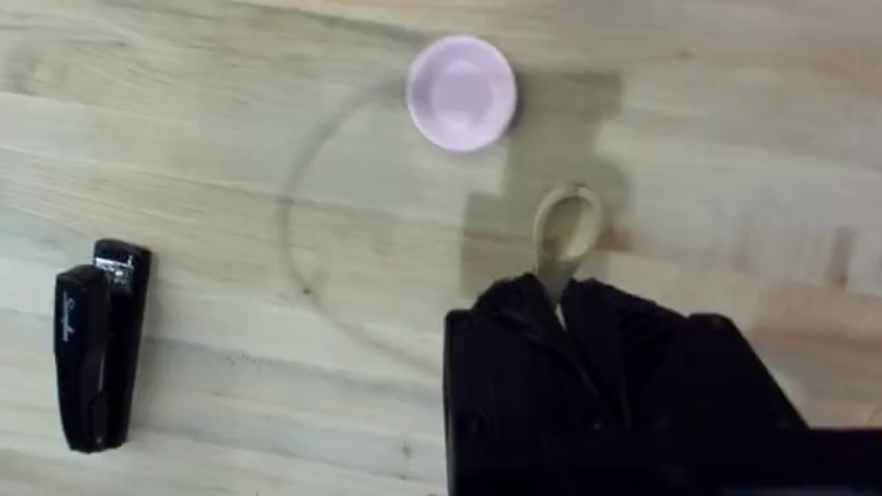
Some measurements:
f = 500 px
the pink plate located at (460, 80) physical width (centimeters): 8
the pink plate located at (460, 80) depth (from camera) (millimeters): 362
